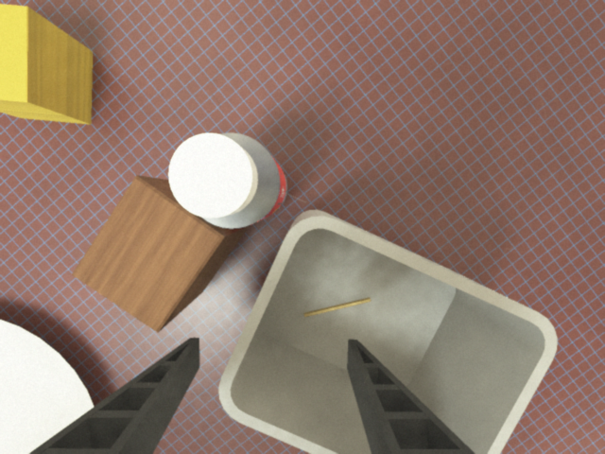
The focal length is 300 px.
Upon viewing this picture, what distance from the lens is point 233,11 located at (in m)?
0.20

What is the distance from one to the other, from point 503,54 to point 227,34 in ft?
0.60

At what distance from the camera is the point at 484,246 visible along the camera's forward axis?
0.681 feet

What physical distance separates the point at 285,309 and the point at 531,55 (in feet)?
0.77

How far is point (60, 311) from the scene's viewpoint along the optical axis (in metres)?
0.21

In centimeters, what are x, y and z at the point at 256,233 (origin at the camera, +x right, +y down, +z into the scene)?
(-3.2, 0.4, 20.8)

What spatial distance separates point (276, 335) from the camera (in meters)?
0.21

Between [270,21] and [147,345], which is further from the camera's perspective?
[147,345]

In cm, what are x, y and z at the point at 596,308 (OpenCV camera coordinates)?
(20.7, 5.8, 21.1)

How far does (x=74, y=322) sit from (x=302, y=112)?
0.22 metres

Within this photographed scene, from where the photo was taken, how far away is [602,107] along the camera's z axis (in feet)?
0.65

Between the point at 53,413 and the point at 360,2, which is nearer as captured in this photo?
the point at 360,2

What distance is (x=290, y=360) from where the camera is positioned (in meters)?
0.19

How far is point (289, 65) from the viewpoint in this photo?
0.649ft

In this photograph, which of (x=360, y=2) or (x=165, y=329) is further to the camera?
(x=165, y=329)

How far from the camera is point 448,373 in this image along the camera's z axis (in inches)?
7.11

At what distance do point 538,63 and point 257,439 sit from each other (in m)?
0.33
